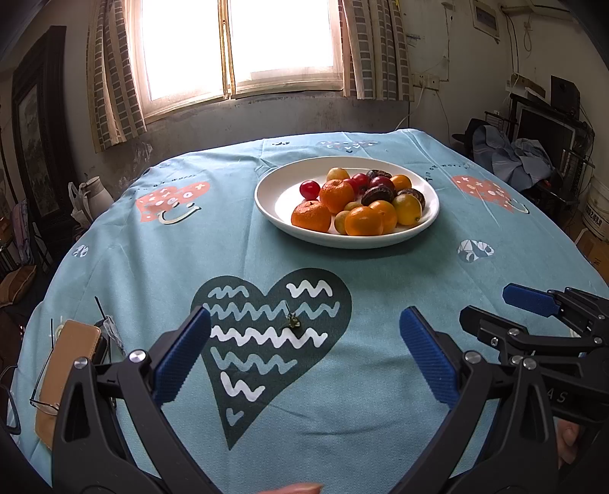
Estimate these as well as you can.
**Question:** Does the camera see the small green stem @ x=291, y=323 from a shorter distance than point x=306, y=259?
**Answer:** yes

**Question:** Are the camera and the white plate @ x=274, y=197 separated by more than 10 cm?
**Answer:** yes

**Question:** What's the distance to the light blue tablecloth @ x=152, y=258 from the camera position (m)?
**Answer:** 0.253 m

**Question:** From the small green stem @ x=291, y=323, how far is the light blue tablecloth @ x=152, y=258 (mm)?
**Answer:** 202 mm

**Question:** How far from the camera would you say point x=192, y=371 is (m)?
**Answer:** 0.148 m

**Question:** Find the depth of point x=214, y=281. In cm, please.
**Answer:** 22.7 cm

